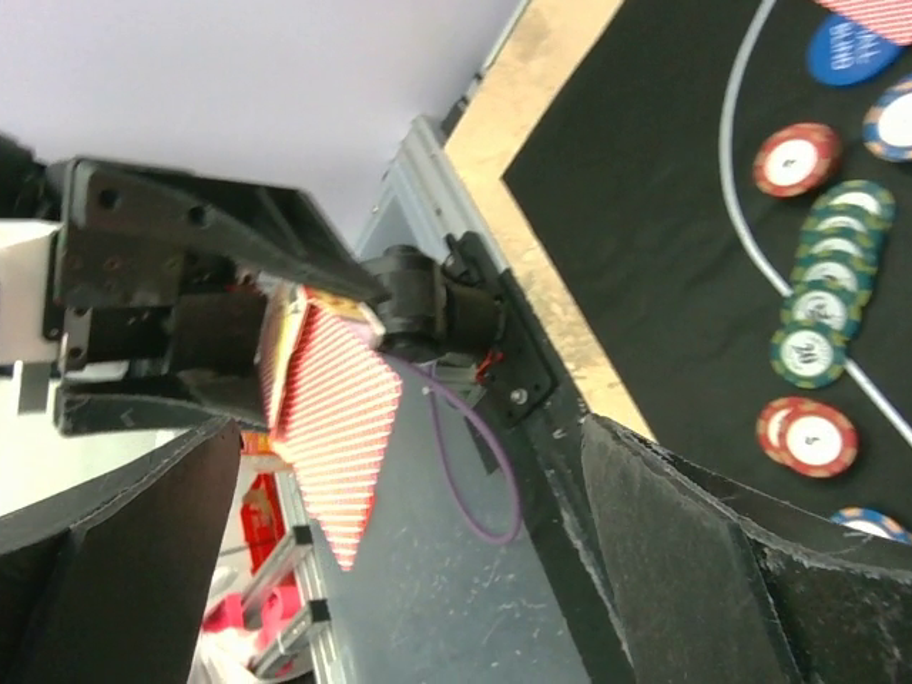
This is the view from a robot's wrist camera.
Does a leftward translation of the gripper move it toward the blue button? no
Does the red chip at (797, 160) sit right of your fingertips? yes
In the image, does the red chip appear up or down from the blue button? down
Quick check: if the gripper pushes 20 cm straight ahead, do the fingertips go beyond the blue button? no
